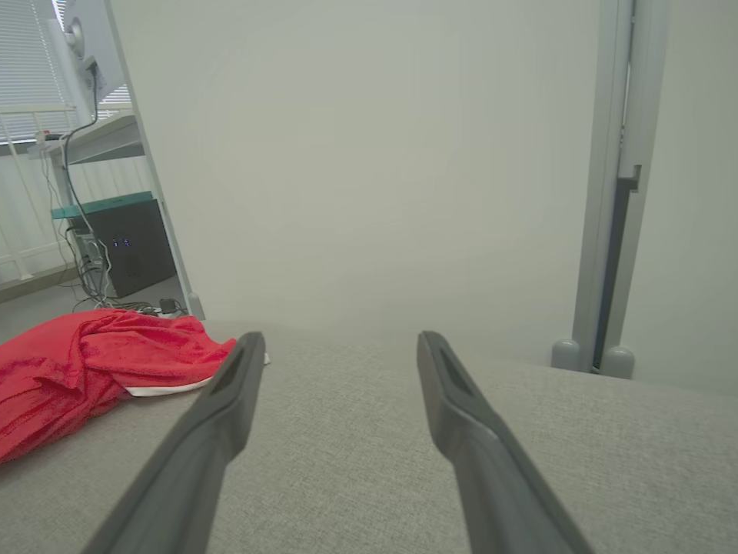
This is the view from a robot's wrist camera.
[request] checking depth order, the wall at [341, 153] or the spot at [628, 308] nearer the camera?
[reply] The spot at [628, 308] is closer.
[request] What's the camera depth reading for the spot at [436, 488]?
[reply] The depth is 8.3 inches.
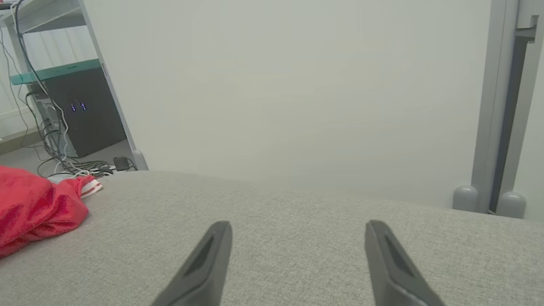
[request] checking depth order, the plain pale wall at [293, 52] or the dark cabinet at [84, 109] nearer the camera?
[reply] The plain pale wall is closer.
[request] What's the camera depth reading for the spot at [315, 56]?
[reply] The depth is 25.1 inches.
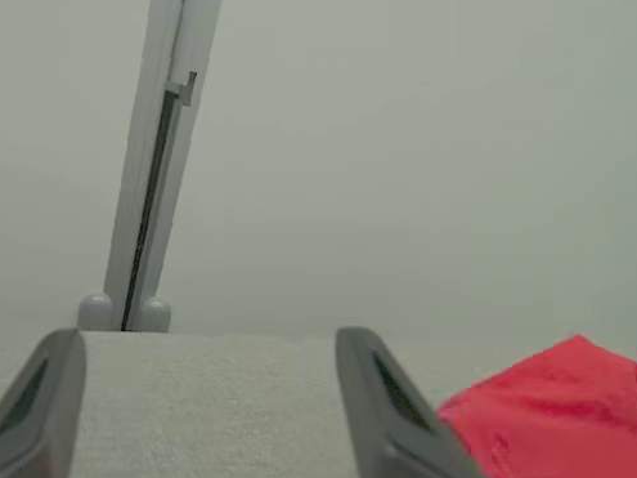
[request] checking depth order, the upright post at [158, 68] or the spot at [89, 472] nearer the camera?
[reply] The spot at [89, 472] is closer.
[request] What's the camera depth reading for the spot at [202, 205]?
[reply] The depth is 28.1 inches.
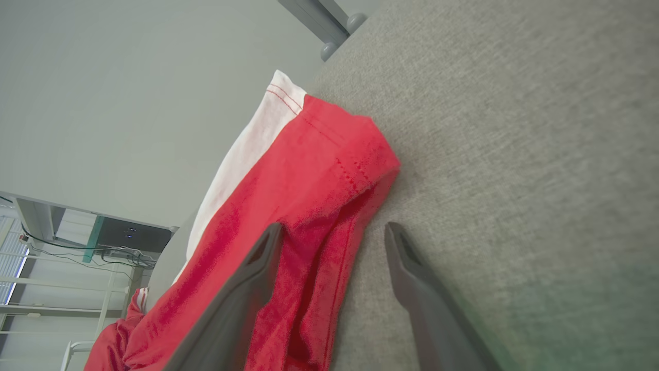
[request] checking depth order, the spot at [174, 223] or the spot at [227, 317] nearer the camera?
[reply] The spot at [227, 317] is closer.
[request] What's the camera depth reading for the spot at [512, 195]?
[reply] The depth is 2.9 inches.
